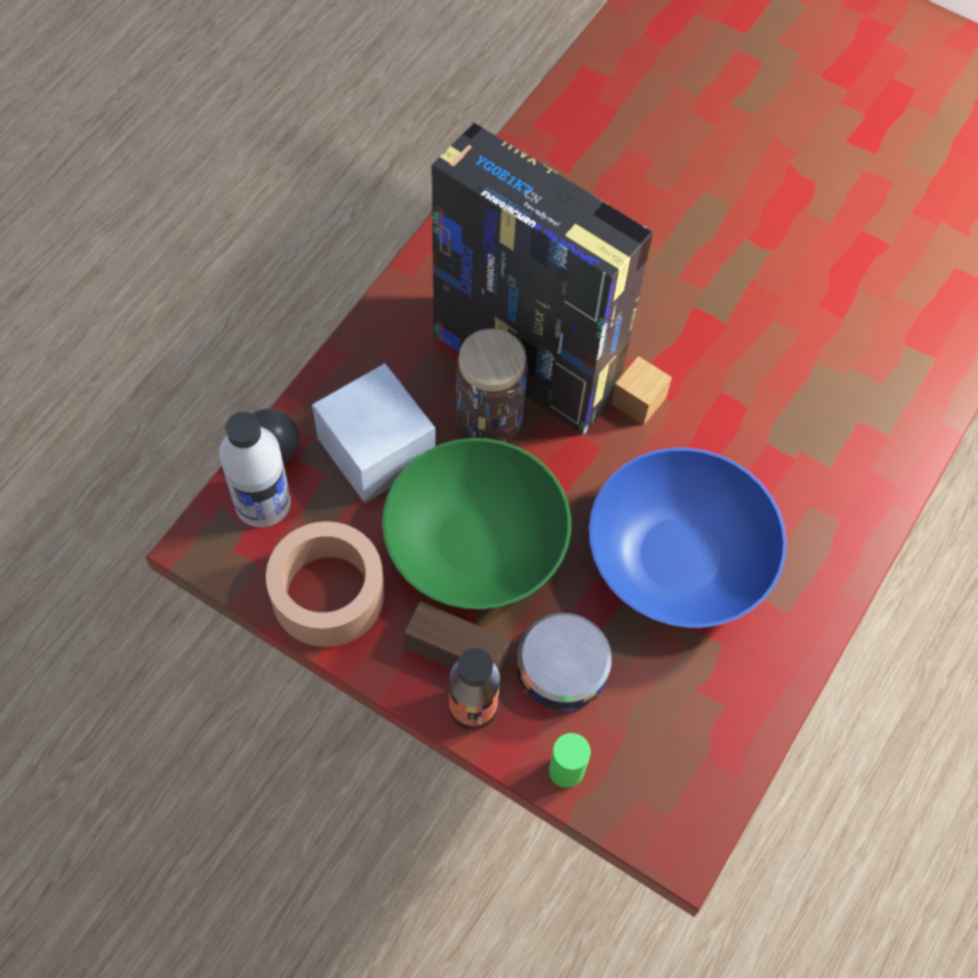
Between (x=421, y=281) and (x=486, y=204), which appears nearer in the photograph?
(x=486, y=204)

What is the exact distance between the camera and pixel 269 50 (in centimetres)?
279.6

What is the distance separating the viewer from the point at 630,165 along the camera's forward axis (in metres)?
1.561

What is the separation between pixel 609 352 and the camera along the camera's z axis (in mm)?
1302

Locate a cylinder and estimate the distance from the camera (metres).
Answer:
[569,760], 1.194 metres

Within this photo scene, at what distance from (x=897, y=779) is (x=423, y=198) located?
1340mm

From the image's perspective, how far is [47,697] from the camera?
2.186m

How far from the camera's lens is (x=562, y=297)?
4.056 feet

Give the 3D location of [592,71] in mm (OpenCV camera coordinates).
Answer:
(119, -483, 1621)

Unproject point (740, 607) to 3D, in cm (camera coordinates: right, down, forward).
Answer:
(23.2, 10.9, 128.9)

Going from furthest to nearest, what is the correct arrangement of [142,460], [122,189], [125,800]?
[122,189] → [142,460] → [125,800]

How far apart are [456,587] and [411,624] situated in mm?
72

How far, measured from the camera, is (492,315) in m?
1.342

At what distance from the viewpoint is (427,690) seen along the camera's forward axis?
1282 millimetres

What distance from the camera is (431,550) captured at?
52.73 inches

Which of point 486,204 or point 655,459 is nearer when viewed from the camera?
point 486,204

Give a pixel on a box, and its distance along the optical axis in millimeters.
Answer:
(535, 271), 1233 millimeters

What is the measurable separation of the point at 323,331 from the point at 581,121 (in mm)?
1009

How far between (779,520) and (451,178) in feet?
1.440
